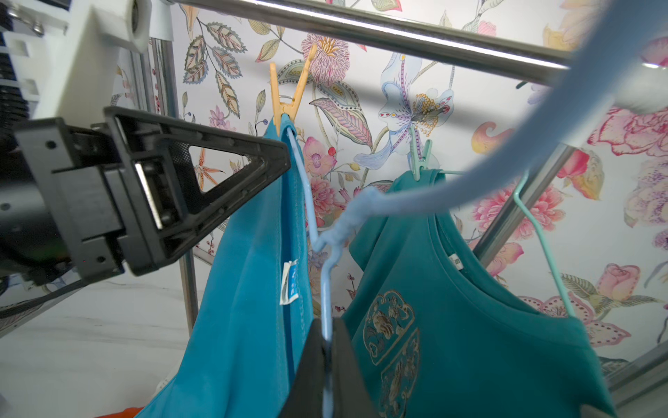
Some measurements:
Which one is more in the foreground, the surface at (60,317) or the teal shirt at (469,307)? The teal shirt at (469,307)
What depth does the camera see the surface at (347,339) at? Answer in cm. Approx. 8 cm
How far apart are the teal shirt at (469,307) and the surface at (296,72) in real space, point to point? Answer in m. Approx. 0.46 m
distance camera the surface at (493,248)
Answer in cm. Approx. 24 cm
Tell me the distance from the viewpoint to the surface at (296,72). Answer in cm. Approx. 47 cm
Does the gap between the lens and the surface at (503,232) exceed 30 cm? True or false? False
